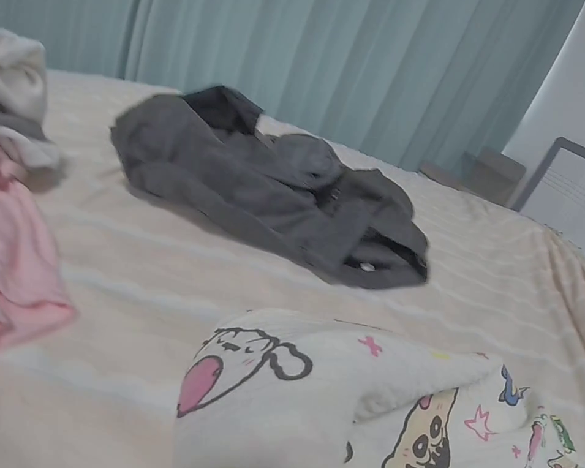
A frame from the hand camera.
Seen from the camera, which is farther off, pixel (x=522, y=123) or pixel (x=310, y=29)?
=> Pixel (x=522, y=123)
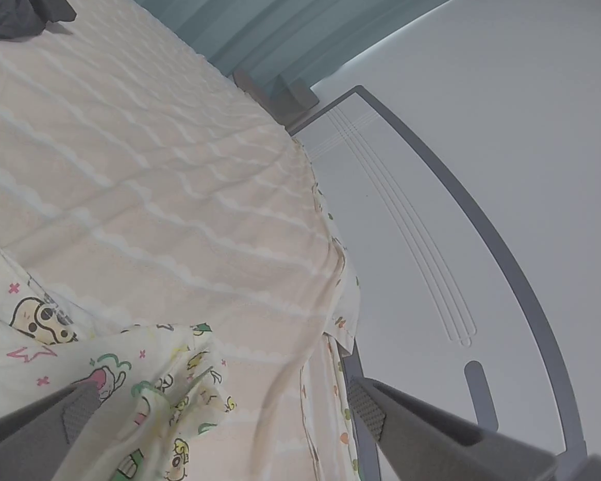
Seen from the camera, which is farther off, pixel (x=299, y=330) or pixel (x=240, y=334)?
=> Pixel (x=299, y=330)
